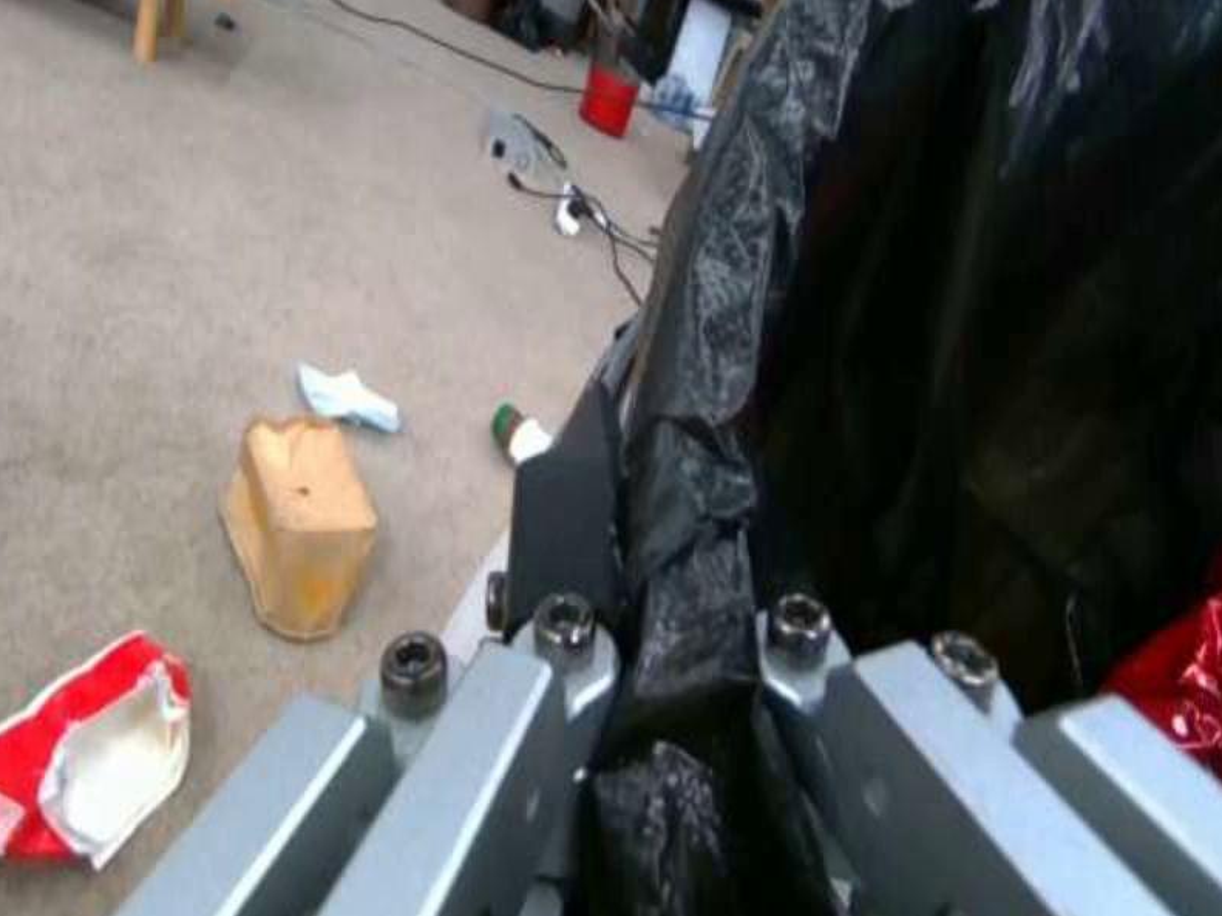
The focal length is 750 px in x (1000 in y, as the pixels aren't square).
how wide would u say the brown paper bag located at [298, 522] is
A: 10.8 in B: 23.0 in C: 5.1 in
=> C
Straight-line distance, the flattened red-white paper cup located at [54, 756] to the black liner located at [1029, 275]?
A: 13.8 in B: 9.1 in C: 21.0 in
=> C
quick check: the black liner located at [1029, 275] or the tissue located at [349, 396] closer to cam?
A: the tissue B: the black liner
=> B
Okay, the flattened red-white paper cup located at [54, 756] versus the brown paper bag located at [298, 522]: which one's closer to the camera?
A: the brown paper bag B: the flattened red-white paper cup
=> B
